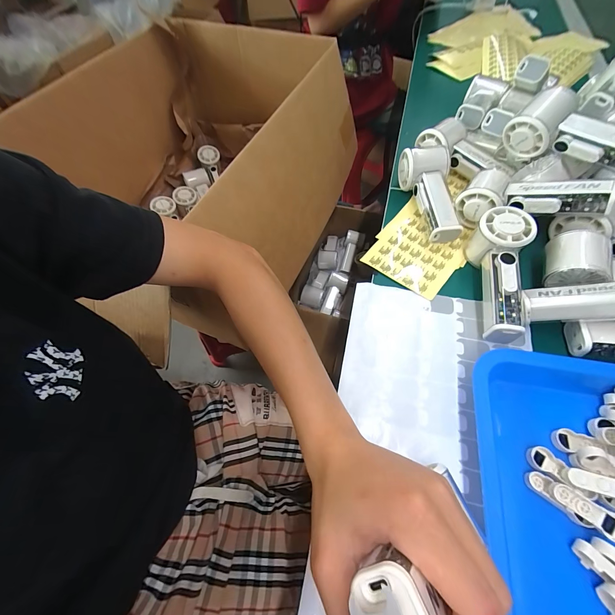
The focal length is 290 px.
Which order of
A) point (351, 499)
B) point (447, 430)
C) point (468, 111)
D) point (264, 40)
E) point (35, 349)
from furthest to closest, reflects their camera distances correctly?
point (264, 40), point (468, 111), point (447, 430), point (35, 349), point (351, 499)

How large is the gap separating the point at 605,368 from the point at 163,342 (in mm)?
487

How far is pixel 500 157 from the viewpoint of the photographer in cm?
43.3

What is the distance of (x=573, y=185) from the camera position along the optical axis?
322mm

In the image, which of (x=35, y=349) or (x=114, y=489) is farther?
(x=114, y=489)

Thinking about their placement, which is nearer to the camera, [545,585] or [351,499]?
[351,499]

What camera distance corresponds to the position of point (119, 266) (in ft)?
0.773

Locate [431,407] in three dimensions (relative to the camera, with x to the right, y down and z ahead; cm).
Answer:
(12.4, 10.1, 28.8)

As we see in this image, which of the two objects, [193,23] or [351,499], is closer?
[351,499]

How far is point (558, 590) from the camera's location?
218mm

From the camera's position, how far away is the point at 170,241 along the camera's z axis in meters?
0.258

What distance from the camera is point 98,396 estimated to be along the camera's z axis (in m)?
0.280

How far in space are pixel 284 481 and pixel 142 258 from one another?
39.6cm

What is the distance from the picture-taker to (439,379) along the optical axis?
302 mm

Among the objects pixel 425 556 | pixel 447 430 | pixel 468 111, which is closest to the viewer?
pixel 425 556

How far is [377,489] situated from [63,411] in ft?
0.832

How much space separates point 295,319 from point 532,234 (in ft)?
0.906

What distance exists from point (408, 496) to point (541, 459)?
7.84 inches

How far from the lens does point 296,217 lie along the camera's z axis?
468mm

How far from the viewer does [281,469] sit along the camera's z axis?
0.452 m

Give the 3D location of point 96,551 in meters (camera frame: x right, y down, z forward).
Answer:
(-0.200, 0.231, 0.272)

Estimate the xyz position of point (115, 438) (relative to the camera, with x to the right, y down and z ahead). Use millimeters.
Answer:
(-200, 137, 299)

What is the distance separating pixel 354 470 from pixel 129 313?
0.344m
